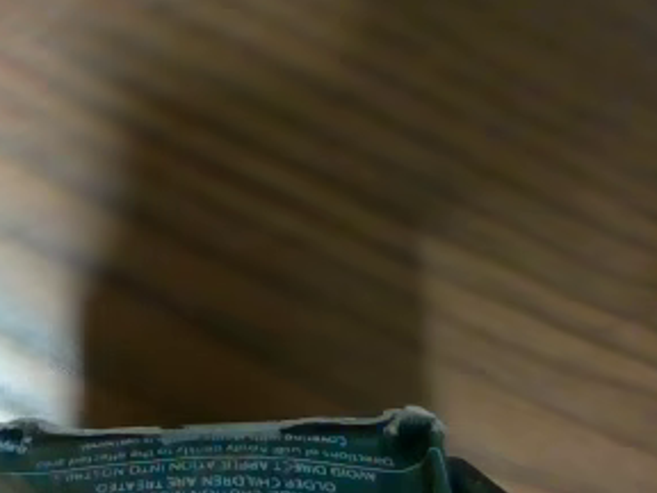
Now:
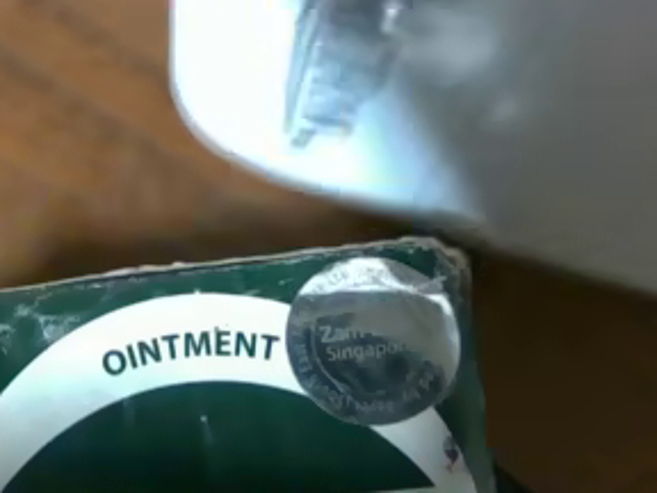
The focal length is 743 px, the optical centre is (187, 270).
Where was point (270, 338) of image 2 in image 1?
out of view
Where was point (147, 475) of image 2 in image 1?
out of view
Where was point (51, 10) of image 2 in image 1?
out of view
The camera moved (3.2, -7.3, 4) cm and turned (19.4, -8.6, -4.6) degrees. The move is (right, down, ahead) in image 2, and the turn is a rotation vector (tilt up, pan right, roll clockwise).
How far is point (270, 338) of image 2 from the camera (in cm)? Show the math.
Same point in image 1: out of view, so can't triangulate
Estimated depth ≈ 7.6 cm
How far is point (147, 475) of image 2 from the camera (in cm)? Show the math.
Same point in image 1: out of view, so can't triangulate
Estimated depth ≈ 7.3 cm
